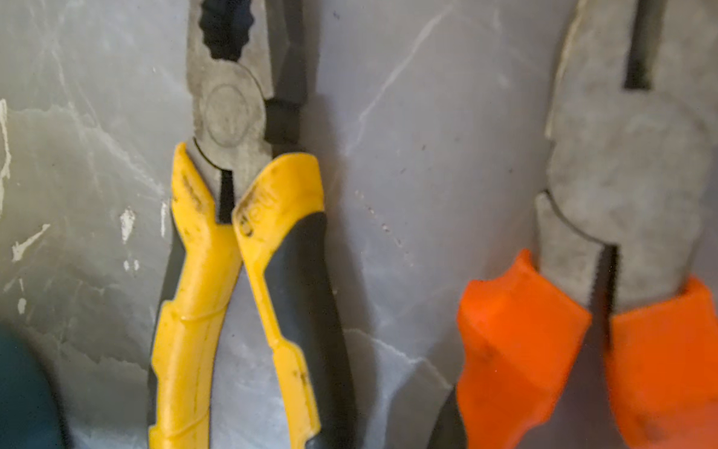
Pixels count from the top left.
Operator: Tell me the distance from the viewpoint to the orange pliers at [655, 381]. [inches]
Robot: About 2.3in from the camera.
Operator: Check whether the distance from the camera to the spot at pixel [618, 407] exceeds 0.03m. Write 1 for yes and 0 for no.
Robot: 1
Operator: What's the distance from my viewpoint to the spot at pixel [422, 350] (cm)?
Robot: The depth is 9.5cm.
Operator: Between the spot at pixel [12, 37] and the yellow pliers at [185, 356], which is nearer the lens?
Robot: The yellow pliers at [185, 356].
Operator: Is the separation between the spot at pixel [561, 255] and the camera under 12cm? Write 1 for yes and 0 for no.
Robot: 1
